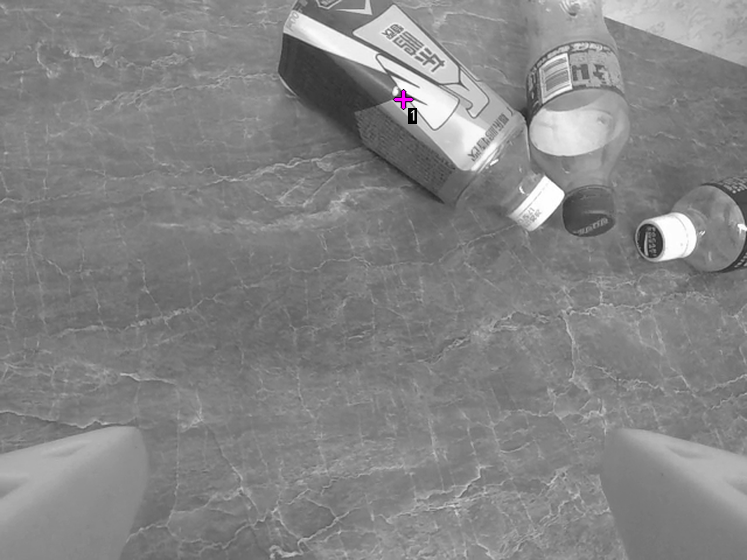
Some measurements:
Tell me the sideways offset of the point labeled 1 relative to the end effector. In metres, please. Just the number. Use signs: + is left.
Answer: -0.015
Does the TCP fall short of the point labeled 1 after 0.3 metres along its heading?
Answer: No.
